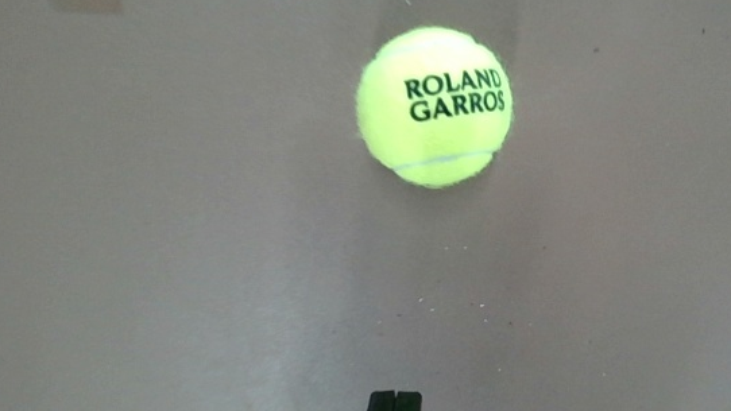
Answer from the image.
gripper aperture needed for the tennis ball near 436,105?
It measures about 6.6cm.
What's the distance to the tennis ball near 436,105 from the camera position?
It's about 20.4cm away.
